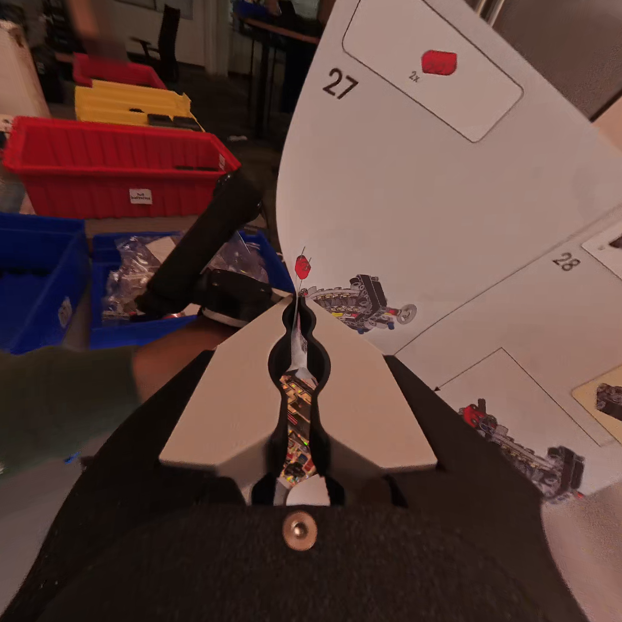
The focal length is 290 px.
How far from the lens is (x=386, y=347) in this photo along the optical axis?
0.175 metres

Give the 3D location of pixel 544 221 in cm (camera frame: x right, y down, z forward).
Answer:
(11.3, -4.3, 15.0)

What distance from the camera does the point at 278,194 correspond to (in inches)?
5.08

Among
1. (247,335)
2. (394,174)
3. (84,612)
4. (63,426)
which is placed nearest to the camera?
(84,612)

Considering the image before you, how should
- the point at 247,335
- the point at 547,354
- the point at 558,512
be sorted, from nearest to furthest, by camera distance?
the point at 247,335 → the point at 547,354 → the point at 558,512

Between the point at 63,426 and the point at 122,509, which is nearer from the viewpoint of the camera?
the point at 122,509

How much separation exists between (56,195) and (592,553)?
3.069 feet

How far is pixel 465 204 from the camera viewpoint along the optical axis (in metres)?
0.148

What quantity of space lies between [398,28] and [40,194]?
0.665m

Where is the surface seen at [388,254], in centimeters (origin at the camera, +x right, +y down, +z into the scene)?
(4.0, -3.0, 15.8)

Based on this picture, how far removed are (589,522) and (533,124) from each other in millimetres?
447

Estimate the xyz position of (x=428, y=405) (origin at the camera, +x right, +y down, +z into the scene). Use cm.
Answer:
(3.1, 2.5, 7.7)

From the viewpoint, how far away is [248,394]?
0.259 feet

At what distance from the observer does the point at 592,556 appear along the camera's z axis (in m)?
0.324

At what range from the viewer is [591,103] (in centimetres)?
321.6

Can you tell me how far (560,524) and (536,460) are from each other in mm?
292

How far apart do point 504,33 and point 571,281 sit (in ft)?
17.227

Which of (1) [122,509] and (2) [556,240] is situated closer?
(1) [122,509]

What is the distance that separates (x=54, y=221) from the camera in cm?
46.8

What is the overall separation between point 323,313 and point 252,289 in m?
0.127

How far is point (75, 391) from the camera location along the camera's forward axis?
0.651 feet

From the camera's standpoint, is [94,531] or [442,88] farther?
[442,88]

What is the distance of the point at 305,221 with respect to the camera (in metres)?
0.141
